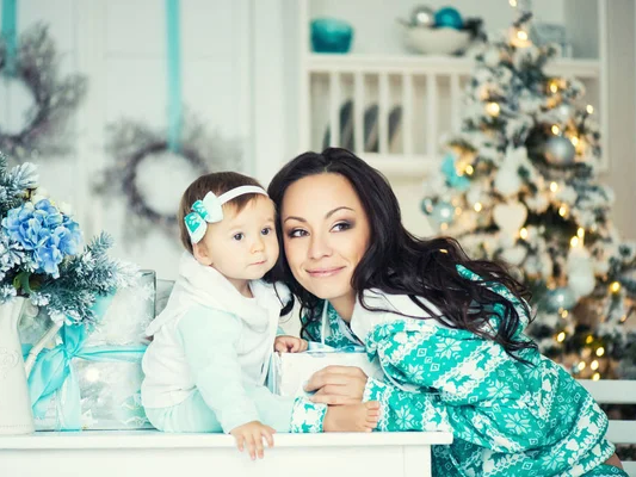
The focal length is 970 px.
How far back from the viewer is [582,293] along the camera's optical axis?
138 inches

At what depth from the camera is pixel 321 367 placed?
1.68 metres

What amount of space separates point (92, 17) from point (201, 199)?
2.81 meters

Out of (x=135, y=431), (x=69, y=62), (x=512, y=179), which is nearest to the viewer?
(x=135, y=431)

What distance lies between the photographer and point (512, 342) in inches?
69.6

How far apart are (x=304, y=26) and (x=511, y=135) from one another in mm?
1118

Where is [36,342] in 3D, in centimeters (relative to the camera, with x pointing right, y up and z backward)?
(-50, -18, -169)

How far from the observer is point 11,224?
150cm

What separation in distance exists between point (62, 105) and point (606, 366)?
8.31 ft

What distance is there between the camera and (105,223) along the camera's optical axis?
428 centimetres

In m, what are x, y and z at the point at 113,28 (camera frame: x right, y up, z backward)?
(-0.91, 0.94, -4.30)

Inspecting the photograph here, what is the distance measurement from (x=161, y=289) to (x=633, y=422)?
4.29 feet

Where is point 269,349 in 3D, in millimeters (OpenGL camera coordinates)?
(-90, -204, -1771)

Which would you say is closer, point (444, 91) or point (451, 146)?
point (451, 146)

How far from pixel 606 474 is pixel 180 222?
91 centimetres

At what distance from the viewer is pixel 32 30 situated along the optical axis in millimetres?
4251

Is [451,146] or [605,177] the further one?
[605,177]

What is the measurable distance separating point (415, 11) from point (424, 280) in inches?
114

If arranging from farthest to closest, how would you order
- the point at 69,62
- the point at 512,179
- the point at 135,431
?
the point at 69,62 → the point at 512,179 → the point at 135,431

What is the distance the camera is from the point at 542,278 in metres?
3.55

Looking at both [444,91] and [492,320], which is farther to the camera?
[444,91]

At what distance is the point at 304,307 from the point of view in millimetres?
2043

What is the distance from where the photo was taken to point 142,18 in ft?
14.2
